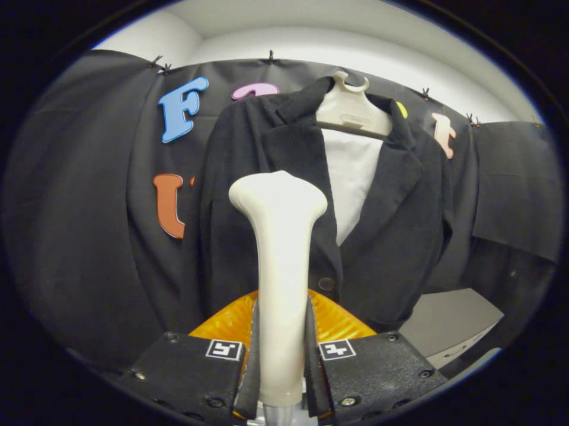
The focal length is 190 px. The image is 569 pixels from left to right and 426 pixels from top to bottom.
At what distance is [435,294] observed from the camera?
1.489ft

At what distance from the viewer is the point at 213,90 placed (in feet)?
1.916

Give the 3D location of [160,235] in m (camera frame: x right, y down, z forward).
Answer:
(-0.517, 0.104, 0.672)

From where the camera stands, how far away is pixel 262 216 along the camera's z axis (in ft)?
0.425

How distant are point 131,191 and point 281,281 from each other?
2.679 feet

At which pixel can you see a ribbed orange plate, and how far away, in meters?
(336, 322), 0.085 meters

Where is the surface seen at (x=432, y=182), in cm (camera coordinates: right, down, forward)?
(22.3, -5.4, 22.0)

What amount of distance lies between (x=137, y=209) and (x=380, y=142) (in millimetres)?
850

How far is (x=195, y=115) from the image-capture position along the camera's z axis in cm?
59.6

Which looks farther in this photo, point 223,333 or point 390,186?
point 390,186

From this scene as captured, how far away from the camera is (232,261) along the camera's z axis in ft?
0.686

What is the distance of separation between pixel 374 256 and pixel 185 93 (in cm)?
90.4

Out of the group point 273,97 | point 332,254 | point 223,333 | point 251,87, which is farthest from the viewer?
point 251,87

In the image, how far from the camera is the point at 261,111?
8.51 inches

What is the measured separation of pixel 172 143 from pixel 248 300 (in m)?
0.757

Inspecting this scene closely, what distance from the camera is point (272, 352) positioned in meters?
0.079

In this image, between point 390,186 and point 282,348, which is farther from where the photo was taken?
point 390,186

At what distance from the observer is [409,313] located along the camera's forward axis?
22.9cm
